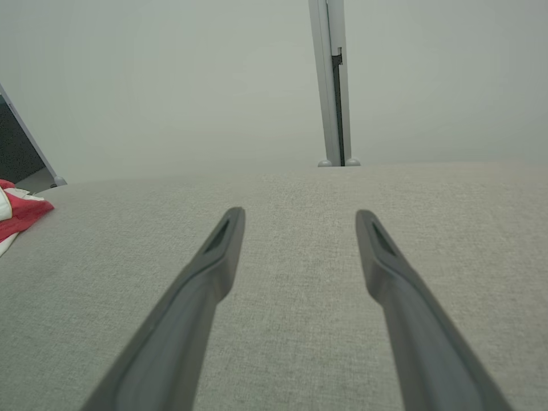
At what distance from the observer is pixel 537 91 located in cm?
48.9

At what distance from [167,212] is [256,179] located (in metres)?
0.133

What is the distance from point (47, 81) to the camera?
849 millimetres

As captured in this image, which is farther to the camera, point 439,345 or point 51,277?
point 51,277

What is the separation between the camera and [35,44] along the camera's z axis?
0.792m

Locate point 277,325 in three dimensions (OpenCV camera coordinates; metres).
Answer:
(0.003, 0.088, 0.206)

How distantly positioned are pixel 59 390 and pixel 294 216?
0.787ft

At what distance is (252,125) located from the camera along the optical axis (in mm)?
730

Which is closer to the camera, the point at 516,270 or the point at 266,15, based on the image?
the point at 516,270

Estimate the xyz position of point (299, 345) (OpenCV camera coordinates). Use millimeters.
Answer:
(18, 96, 190)

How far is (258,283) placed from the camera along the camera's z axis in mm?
242

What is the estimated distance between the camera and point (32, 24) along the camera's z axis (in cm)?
76.0

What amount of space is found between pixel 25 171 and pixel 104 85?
4.744 ft

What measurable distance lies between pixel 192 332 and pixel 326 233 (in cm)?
22.4

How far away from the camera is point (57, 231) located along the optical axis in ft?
1.345

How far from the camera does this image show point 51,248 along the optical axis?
1.213 feet

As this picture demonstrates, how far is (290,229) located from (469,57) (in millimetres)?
530

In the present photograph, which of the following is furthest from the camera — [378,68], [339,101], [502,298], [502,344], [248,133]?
[248,133]

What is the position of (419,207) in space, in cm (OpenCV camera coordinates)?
(15.7, 0.2, 28.6)

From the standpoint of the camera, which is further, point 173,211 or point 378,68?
point 378,68

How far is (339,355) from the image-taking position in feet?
0.585

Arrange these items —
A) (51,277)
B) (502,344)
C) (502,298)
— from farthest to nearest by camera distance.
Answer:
1. (51,277)
2. (502,298)
3. (502,344)

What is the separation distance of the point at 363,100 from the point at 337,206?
40.5 centimetres
